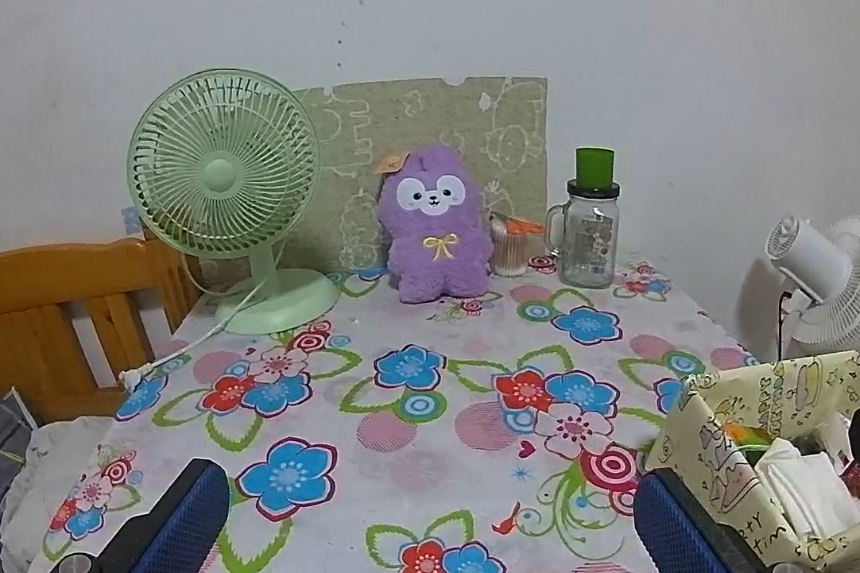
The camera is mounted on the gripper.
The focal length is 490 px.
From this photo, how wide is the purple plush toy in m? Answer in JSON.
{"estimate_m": 0.124}
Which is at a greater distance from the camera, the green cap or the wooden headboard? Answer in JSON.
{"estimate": "wooden headboard"}
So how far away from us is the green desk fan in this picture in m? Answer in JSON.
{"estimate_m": 0.450}
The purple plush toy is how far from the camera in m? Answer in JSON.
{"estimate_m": 0.630}
